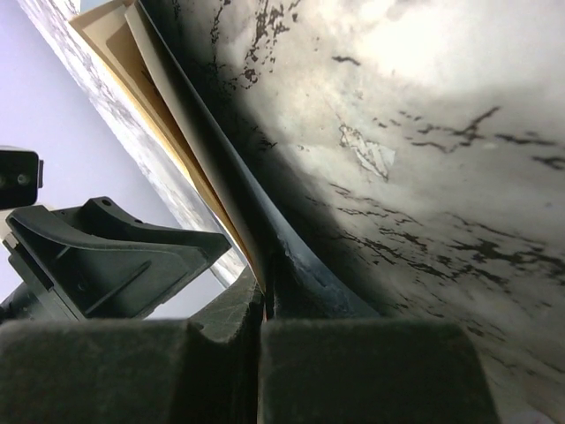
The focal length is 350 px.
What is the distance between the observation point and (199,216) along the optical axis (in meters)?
0.31

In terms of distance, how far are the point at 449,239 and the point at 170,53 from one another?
8.3cm

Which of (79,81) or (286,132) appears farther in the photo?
(79,81)

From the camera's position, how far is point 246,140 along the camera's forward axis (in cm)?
9.8

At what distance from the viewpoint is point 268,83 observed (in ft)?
0.23

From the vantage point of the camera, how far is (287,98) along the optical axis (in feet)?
0.22

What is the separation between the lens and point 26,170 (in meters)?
0.25

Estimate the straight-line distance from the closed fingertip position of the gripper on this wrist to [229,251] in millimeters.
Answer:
158

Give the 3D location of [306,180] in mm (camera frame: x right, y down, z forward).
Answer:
(5, -8, 83)

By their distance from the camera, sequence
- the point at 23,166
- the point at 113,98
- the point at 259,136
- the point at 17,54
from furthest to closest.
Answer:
the point at 17,54 → the point at 113,98 → the point at 23,166 → the point at 259,136

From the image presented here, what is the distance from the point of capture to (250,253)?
110 mm

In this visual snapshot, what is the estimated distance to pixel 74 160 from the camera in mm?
597

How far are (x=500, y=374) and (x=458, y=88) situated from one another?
5.9 centimetres

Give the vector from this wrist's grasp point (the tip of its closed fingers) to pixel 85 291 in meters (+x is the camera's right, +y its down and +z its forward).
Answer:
(-0.121, 0.029, 0.068)

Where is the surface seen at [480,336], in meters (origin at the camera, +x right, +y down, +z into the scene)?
(0.036, 0.023, 0.064)

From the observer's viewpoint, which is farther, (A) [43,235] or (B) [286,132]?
(A) [43,235]

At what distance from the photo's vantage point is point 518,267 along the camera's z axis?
0.150ft

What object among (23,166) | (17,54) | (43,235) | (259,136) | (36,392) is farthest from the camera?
(17,54)

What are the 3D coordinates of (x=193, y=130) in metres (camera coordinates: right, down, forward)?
(-0.025, -0.023, 0.093)

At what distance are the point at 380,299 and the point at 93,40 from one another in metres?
0.10

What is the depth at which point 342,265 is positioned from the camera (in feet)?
0.33

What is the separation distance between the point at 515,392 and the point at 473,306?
2.3 cm

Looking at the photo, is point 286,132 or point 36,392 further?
point 286,132

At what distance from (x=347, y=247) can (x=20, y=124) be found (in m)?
0.66

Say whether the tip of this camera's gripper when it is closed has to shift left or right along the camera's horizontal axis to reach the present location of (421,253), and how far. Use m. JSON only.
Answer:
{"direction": "right", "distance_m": 0.030}

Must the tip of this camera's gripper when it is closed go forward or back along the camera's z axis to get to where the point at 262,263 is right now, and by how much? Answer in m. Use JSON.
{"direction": "back", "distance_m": 0.034}
